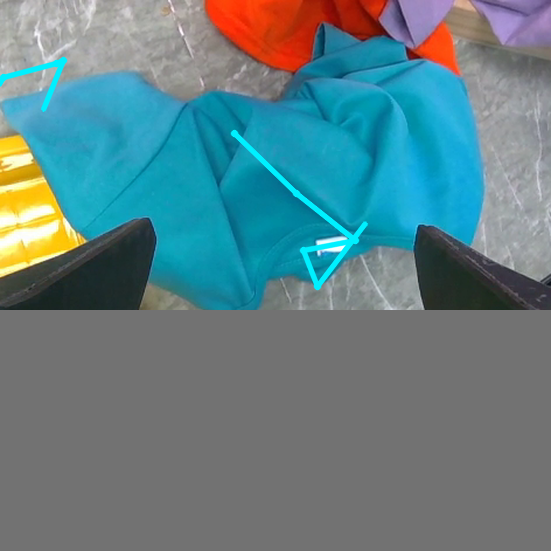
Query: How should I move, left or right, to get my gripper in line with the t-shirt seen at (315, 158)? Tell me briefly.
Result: Pretty sure it's right.
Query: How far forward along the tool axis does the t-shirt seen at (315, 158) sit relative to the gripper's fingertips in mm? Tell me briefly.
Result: Estimated 140 millimetres.
